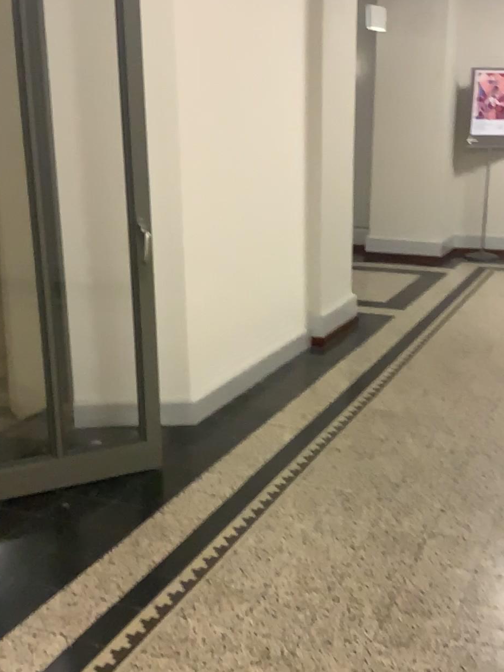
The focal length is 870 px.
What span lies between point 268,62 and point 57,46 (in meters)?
1.33

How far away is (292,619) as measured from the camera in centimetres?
261

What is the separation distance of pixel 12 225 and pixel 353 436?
1.79 meters

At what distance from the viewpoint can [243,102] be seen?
177 inches

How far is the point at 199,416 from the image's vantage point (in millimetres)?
4326

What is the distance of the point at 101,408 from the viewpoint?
13.6 feet

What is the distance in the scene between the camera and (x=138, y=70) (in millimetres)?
3294

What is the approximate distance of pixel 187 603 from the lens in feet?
8.87

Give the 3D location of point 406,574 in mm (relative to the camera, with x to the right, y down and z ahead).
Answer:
(509, 786, 2834)

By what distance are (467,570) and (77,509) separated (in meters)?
1.47

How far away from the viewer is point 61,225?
397 centimetres

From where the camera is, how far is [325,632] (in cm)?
255

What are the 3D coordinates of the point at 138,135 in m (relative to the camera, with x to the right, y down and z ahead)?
(-0.43, -0.77, 3.36)

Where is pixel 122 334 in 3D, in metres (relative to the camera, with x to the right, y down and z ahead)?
(-0.61, 0.00, 4.10)

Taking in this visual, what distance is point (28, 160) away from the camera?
3.44 metres
